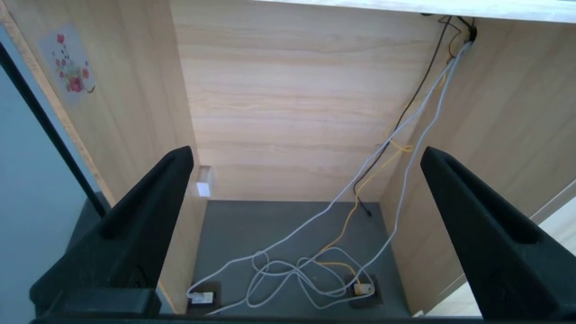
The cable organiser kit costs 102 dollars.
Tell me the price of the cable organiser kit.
102 dollars

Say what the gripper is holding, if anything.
Nothing

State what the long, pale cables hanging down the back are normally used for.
They are used to carry electrical power or data signals.

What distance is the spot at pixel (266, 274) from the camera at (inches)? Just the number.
40.6

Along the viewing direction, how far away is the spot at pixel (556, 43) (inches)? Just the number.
21.4

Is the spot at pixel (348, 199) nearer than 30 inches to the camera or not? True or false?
false

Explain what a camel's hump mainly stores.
A camel's hump mainly stores fat.

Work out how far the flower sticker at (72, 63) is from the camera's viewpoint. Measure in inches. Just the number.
14.3

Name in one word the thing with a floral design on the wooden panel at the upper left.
Sticker

